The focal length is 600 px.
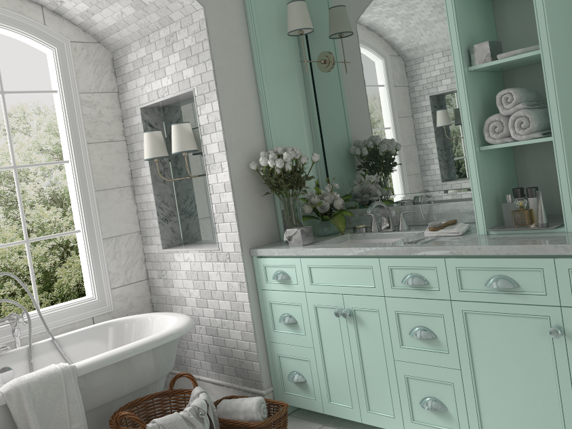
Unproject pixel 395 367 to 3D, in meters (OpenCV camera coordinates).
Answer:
(0.60, 0.83, 3.30)

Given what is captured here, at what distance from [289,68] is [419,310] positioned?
204 cm

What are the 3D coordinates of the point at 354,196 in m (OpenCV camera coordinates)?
(0.48, -0.13, 4.22)

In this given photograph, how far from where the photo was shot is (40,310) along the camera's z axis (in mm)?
4308

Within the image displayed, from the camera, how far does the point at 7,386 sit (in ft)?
9.97

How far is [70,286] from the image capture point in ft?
31.7

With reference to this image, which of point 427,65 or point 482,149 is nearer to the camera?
point 482,149

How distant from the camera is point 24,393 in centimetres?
302

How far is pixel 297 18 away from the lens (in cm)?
396

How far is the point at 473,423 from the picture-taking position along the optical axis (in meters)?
3.00

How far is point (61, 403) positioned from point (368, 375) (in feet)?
5.40

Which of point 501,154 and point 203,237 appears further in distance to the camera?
point 203,237

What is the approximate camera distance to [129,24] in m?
4.27

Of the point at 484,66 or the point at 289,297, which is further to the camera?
the point at 289,297

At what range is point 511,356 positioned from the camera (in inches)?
110

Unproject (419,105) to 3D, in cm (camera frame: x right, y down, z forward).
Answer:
(84, -69, 373)

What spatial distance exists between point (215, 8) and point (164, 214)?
1.61m

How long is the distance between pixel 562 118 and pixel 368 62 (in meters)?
1.53

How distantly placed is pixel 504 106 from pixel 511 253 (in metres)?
0.76

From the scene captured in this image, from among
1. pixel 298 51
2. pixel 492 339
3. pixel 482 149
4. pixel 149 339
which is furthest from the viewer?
pixel 298 51

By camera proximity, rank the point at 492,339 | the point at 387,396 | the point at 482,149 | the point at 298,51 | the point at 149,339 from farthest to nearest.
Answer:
the point at 298,51 > the point at 149,339 > the point at 387,396 > the point at 482,149 > the point at 492,339

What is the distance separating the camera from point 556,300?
102 inches

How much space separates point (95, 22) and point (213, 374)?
2.72 metres
